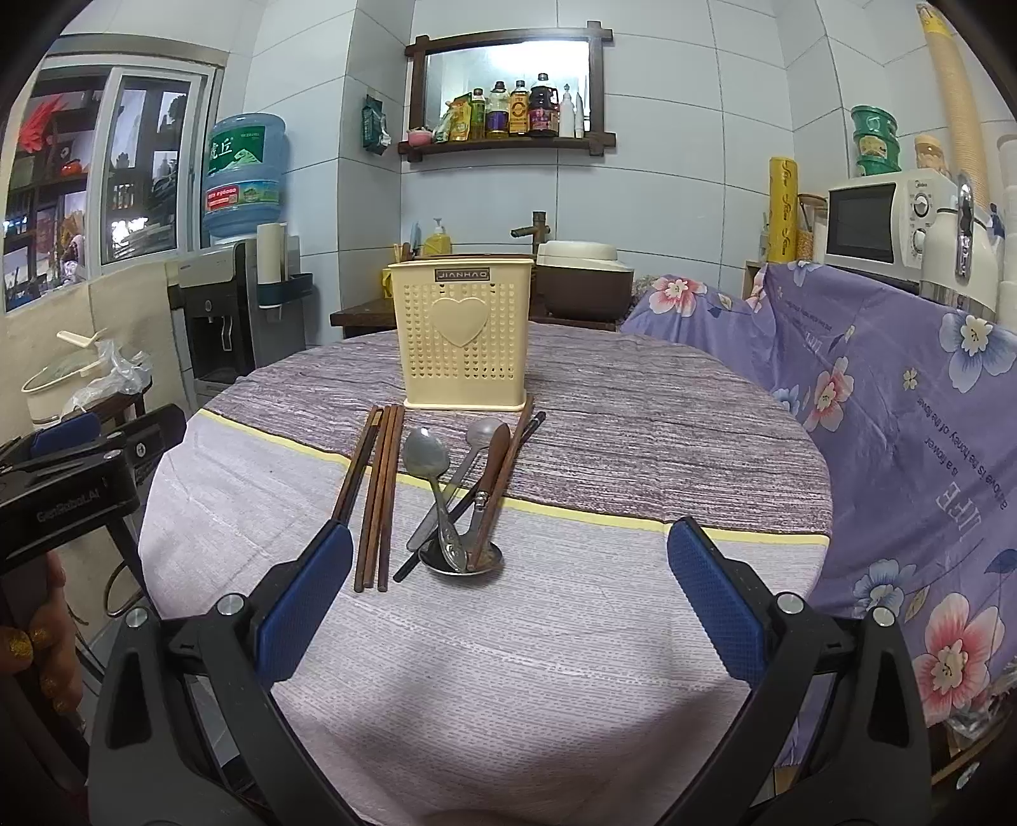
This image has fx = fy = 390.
8.8 inches: is the cream perforated plastic holder located at <461, 337> wider than that?
No.
what depth is the matt woven cloth located at <573, 636> at
Answer in inches. Roughly is fine. Just the number.
7
